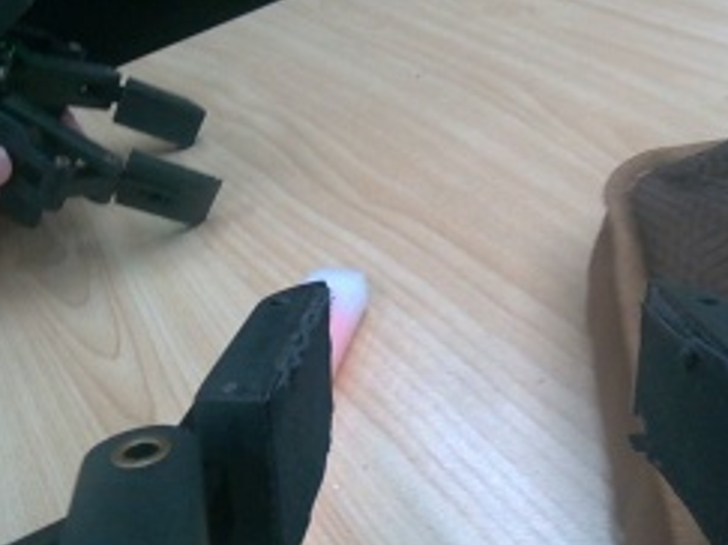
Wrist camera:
<question>The point at (x=364, y=372) and the point at (x=417, y=489): distance (meters)? No need to be exact. Leave out the unit.</question>
<answer>0.05</answer>
<question>What's the range from the camera to the point at (x=612, y=279) (meters)? No need to be exact. Leave out the unit.</question>
<answer>0.19</answer>
<question>The point at (x=417, y=489) is how far from the camera (meters)? No need to be exact. Leave out the unit.</question>
<answer>0.19</answer>
<question>What's the depth of the point at (x=361, y=453) in this frame (meters)? No need to be exact. Leave out the unit.</question>
<answer>0.20</answer>
<question>Need depth of the point at (x=364, y=372) from the camera. [meters] No need to be exact. Leave out the unit.</question>
<answer>0.22</answer>
<question>How far back from the lens is the point at (x=190, y=486) (meters)? No need to be exact. Leave out the unit.</question>
<answer>0.06</answer>
